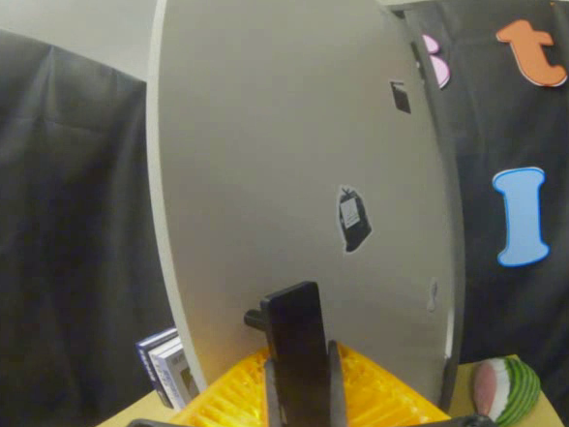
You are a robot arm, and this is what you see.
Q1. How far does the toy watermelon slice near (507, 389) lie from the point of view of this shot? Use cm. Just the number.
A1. 42.1

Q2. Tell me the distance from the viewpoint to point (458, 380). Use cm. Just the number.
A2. 63.3

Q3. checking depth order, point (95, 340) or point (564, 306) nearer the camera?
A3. point (564, 306)

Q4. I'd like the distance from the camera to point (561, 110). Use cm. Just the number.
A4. 49.7

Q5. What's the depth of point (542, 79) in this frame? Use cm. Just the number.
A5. 50.7

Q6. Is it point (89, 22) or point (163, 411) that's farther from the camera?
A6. point (89, 22)

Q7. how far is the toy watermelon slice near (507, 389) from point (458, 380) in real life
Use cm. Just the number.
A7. 23.3

